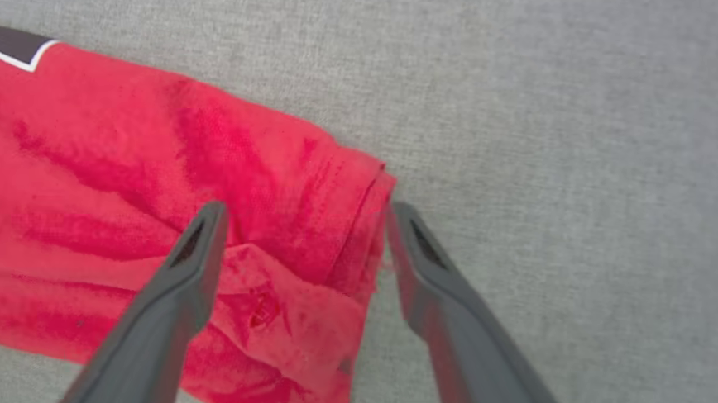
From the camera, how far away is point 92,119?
0.15m

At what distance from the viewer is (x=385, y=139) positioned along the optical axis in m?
0.17

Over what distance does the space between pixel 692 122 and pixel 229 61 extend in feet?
0.64

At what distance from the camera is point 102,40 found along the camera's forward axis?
0.16m

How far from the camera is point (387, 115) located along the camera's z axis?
0.556ft

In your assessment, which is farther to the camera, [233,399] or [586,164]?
[586,164]

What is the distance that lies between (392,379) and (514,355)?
0.11 metres

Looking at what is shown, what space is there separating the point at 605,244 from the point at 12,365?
0.26 meters

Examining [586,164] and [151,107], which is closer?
[151,107]

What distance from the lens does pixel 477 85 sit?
0.17 m

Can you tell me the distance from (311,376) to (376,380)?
3.1 centimetres

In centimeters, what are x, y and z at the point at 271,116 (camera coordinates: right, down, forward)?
(-3.4, -3.4, 15.5)

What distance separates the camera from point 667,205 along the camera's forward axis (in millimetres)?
177

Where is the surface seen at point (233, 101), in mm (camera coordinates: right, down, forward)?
(-50, -40, 155)

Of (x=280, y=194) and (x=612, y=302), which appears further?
(x=612, y=302)

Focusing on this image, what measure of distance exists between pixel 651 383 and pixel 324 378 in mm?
129

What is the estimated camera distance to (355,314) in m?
0.15

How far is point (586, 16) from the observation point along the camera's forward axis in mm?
182

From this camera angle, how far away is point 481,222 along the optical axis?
0.559 feet

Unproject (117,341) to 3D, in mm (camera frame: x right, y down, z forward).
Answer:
(-41, 24, 64)
